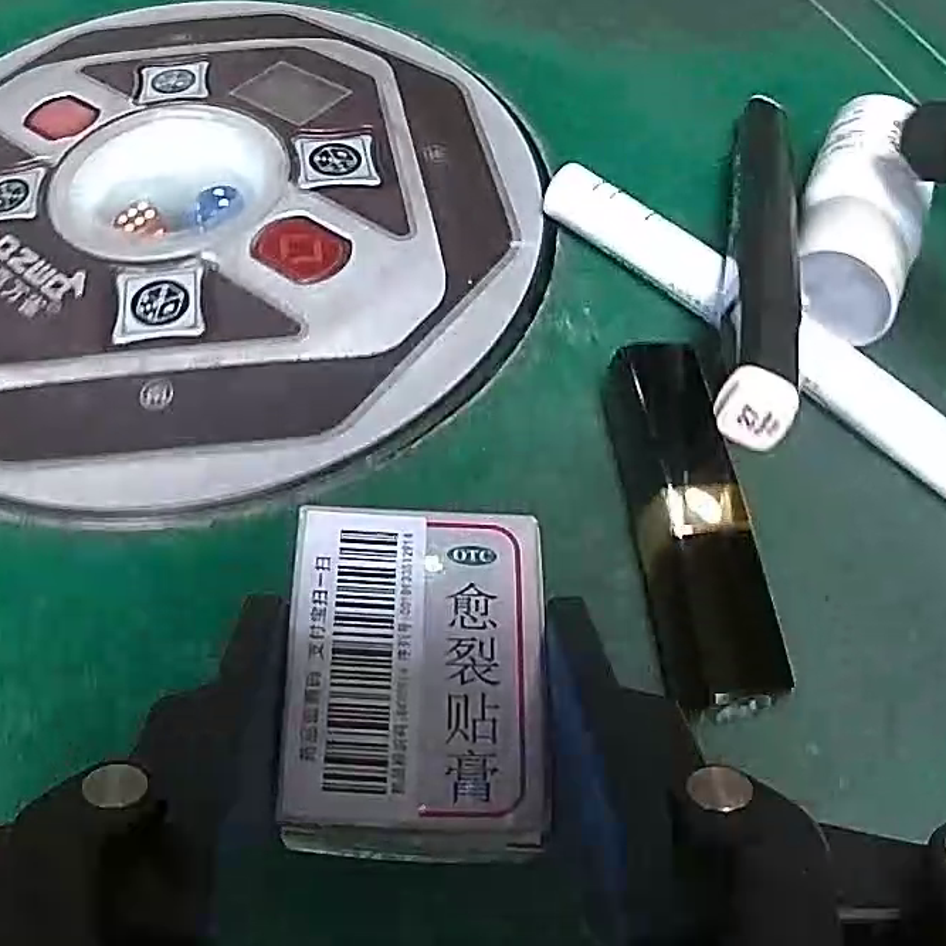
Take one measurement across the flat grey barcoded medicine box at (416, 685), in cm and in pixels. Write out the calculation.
Actual span ~ 3.0 cm
Opposite edges: (285, 681), (546, 690)
Span in pixels = sqrt((546 - 285)**2 + (690 - 681)**2) = 261 px
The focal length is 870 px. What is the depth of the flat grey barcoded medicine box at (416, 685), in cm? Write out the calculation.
Depth = focal length * actual span / span in pixels = 870 * 3.0 / 261 = 10.0 cm
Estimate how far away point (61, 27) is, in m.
0.261
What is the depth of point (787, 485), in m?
0.171
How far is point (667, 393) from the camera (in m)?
0.163
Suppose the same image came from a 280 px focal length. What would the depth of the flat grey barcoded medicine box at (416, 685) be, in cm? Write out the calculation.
Depth = focal length * actual span / span in pixels = 280 * 3.0 / 261 = 3.2 cm
